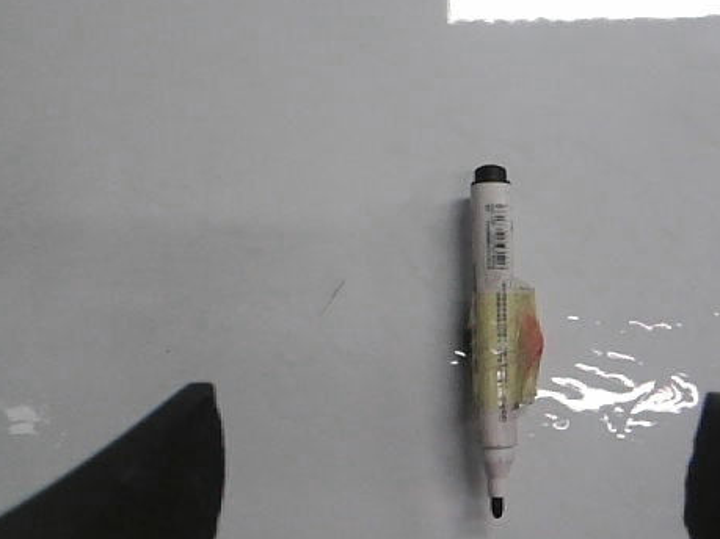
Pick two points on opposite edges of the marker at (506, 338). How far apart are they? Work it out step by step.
True size ≈ 11.1 cm
Opposite edges: (505, 171), (508, 470)
Size in pixels = √((508 - 505)² + (470 - 171)²) = 299 px
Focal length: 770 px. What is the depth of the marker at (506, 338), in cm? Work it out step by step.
Distance from the camera = focal length · true size / size in pixels = 770 · 11.1 / 299 = 28.6 cm
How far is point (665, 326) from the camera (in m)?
0.320
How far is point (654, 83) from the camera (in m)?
0.334
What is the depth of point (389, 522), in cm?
30.2
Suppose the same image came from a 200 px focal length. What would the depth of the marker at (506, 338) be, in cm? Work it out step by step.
Distance from the camera = focal length · true size / size in pixels = 200 · 11.1 / 299 = 7.4 cm
